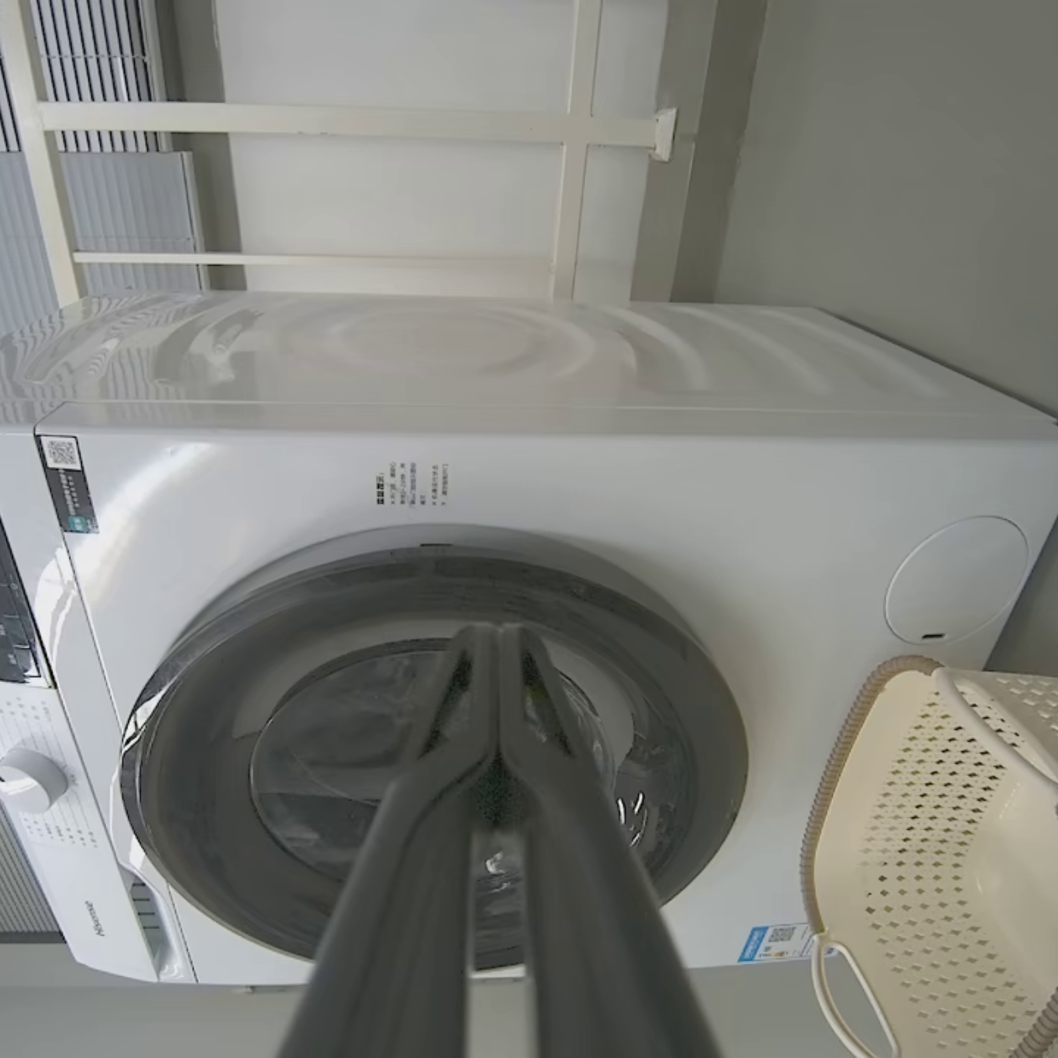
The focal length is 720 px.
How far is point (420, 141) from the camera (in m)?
1.034
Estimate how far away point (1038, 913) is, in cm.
51.4
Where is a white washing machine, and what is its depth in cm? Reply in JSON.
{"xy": [224, 490], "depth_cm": 42.9}
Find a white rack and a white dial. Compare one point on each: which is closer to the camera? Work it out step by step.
White rack: pixel (576, 130), depth ≈ 100.5 cm
White dial: pixel (28, 776), depth ≈ 52.9 cm
Compare the depths: 52.9 < 100.5
Closer to the camera: white dial
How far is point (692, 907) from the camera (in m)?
0.670
